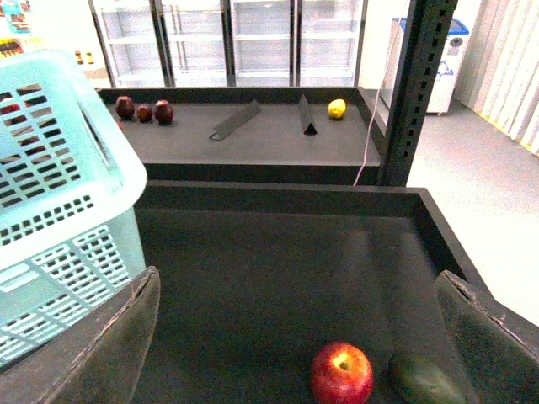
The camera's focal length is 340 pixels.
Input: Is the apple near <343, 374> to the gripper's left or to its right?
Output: right
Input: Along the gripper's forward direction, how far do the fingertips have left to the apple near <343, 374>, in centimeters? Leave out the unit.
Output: 18.3
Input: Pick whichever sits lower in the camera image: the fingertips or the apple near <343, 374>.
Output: the apple near <343, 374>
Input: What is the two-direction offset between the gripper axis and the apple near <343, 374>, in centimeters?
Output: 8.4 to the right, 32.6 down
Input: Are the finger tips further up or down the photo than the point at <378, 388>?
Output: up
